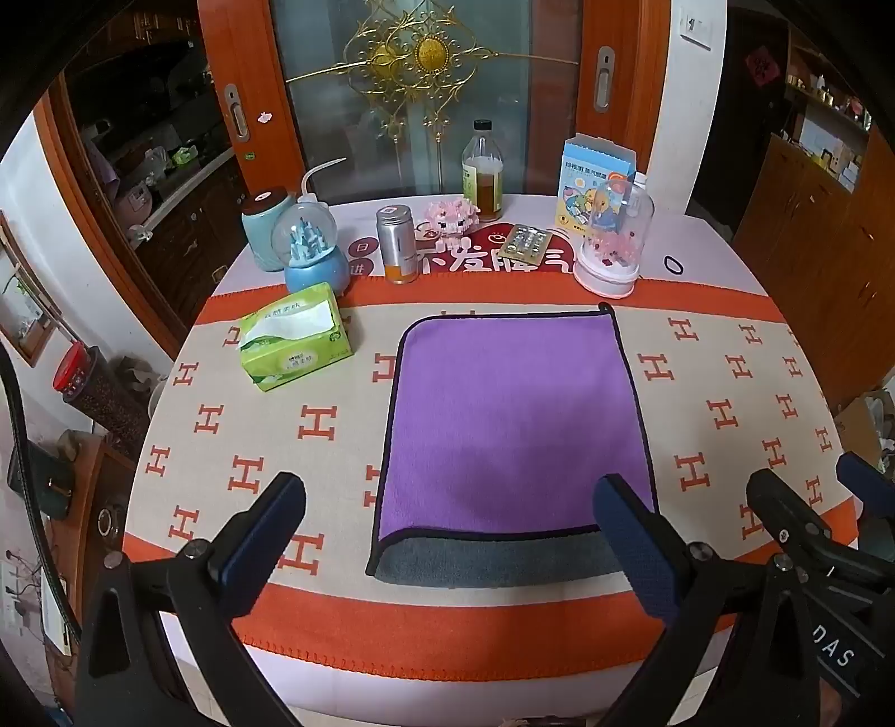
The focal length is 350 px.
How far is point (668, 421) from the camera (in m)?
0.353
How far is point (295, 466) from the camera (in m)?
0.348
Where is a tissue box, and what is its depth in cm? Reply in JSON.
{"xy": [296, 334], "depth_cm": 37.5}
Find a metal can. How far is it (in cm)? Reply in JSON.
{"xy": [396, 236], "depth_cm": 44.4}
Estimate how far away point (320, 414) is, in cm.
38.4
